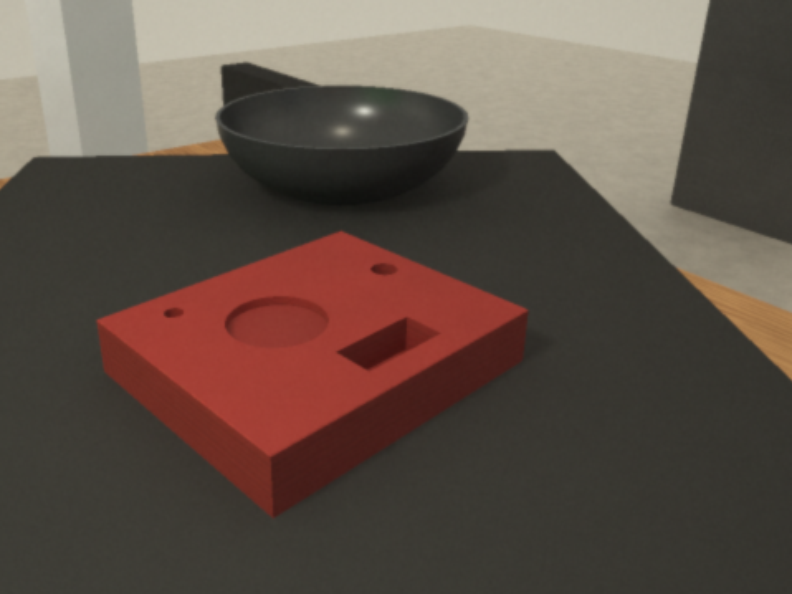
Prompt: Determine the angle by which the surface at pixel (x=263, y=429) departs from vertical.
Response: approx. 90°

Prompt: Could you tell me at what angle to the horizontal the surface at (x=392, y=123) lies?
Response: approx. 57°

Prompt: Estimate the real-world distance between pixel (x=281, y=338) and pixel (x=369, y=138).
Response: approx. 32.8 cm

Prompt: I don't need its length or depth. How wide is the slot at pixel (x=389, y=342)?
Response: approx. 2.0 cm

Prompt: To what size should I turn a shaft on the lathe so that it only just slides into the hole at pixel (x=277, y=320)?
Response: approx. 4.6 cm

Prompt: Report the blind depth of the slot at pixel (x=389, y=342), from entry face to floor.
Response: approx. 1.7 cm

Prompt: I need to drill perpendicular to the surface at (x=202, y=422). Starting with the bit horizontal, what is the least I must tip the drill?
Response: approx. 0°

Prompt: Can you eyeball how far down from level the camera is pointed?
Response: approx. 28°

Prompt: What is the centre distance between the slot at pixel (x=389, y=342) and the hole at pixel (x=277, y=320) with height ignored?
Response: approx. 5.2 cm

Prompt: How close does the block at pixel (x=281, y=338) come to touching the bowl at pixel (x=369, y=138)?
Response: approx. 6.3 cm

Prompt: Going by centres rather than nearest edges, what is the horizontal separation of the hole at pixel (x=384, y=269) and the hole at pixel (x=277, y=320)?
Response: approx. 7.2 cm

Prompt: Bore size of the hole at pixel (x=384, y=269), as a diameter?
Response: approx. 1.4 cm

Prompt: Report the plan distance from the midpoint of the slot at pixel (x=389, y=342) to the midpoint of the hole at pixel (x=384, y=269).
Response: approx. 7.0 cm

